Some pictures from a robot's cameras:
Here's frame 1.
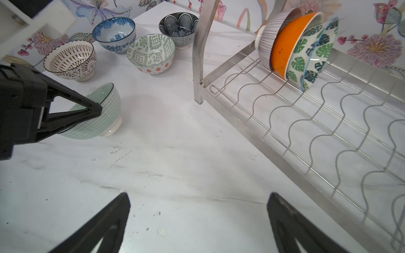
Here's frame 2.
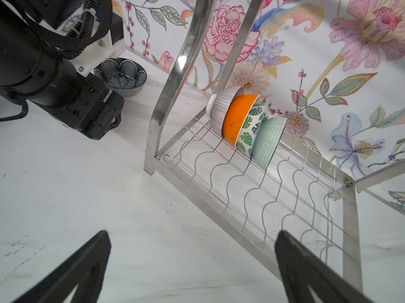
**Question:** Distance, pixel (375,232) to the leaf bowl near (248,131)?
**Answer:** Best guess: 40.4 centimeters.

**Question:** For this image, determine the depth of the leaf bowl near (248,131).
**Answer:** Looks like 33.4 centimeters.

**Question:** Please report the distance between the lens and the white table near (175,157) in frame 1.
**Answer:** Its depth is about 27.5 centimeters.

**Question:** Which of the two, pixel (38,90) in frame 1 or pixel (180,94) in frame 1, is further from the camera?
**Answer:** Looks like pixel (180,94) in frame 1.

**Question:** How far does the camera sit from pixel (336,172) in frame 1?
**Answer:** About 24.9 centimeters from the camera.

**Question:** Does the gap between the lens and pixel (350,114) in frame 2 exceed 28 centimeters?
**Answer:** yes

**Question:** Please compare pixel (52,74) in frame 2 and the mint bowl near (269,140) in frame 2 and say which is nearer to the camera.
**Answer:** Pixel (52,74) in frame 2 is in front.

